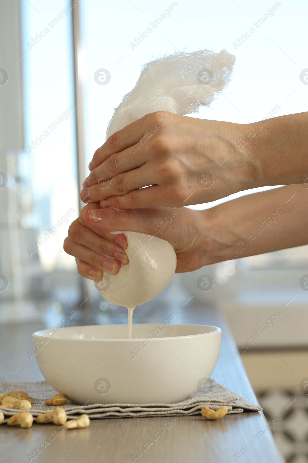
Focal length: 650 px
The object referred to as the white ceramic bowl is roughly 0.159 meters long.
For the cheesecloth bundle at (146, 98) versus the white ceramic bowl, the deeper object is the cheesecloth bundle.
